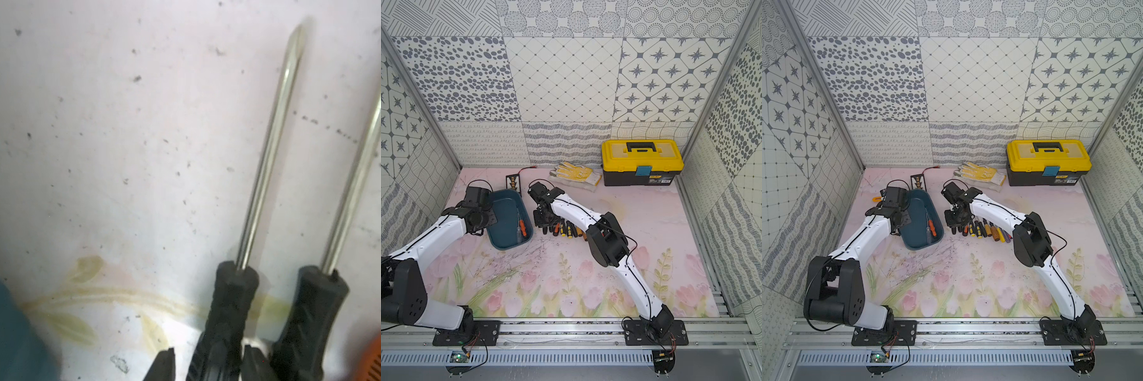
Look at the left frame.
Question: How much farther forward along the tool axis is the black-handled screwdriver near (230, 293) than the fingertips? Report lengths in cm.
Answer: about 0.9 centimetres

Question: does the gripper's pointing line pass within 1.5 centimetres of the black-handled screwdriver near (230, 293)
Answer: no

